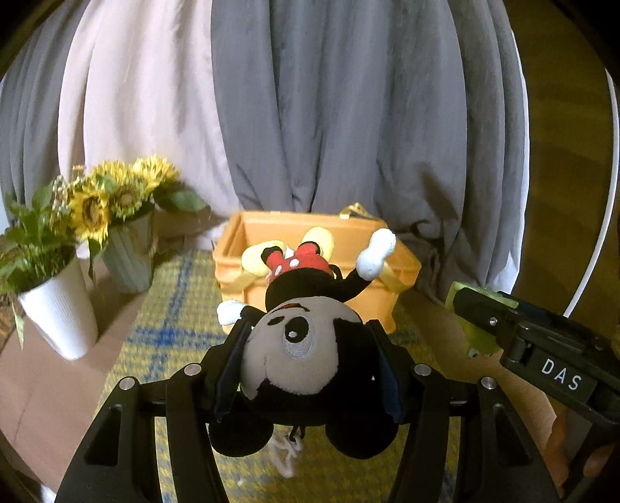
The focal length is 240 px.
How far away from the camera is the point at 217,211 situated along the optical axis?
540mm

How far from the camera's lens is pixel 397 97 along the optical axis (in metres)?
0.391

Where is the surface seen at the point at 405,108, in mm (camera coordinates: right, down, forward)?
(198, -312, 380)

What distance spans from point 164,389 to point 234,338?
3.8 centimetres

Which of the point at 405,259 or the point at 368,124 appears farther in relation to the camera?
the point at 368,124

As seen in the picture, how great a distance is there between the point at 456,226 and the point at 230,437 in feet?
1.760

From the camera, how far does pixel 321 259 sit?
0.149m

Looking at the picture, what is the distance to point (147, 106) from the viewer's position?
346mm

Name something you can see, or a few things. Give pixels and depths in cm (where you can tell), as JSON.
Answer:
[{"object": "white vase", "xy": [58, 313]}, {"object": "black mouse plush", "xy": [298, 348], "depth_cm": 8.6}, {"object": "grey ribbed vase", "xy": [129, 252], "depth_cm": 35.1}, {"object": "orange box", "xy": [399, 266], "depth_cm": 31.0}]

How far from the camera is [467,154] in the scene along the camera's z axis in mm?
364

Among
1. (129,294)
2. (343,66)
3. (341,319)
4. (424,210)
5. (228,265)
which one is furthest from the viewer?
(424,210)

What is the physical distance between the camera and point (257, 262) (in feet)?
0.587

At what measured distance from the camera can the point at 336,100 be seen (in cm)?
38.0

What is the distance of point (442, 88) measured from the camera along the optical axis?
0.301m

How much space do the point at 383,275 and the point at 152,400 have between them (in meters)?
0.286

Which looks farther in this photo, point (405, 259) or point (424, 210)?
point (424, 210)

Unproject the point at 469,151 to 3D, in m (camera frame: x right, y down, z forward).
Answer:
(0.321, -0.221, 0.355)

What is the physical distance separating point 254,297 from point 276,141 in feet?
0.973
